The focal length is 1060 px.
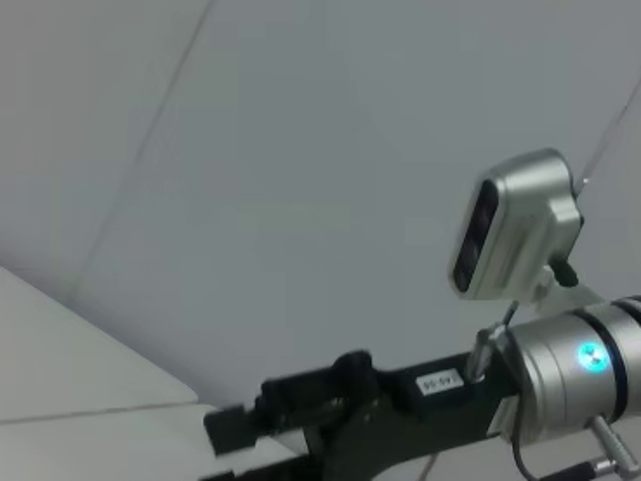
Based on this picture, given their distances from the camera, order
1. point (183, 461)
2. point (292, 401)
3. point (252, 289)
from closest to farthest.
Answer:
point (292, 401) < point (183, 461) < point (252, 289)

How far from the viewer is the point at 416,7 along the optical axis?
2.835 ft

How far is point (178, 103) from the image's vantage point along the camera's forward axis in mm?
925

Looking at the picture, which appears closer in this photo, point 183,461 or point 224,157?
point 183,461

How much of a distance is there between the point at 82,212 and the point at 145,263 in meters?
0.079

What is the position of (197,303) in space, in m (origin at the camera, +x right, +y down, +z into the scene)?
(-0.107, 0.055, 0.913)

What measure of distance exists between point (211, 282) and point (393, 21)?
10.46 inches

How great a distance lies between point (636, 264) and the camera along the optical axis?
0.804 metres

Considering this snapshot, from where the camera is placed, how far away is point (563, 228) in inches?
21.43

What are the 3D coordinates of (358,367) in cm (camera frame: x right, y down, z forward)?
(1.8, 6.1, 50.9)

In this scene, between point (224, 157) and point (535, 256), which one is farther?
point (224, 157)

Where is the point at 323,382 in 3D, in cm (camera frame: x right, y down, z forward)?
(0.2, 6.8, 50.8)

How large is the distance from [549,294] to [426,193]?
0.295 m

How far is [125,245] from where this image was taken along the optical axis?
93.7 centimetres

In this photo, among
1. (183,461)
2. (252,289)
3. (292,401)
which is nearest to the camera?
(292,401)

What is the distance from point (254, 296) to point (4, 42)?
1.136 ft

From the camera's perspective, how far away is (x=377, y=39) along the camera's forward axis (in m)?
0.872

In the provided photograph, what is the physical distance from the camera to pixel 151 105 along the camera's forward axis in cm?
93.2

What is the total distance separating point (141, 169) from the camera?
93.4cm

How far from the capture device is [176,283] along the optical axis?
0.920 m

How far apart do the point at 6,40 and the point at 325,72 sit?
317 mm

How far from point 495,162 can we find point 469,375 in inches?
13.84

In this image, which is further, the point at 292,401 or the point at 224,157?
the point at 224,157
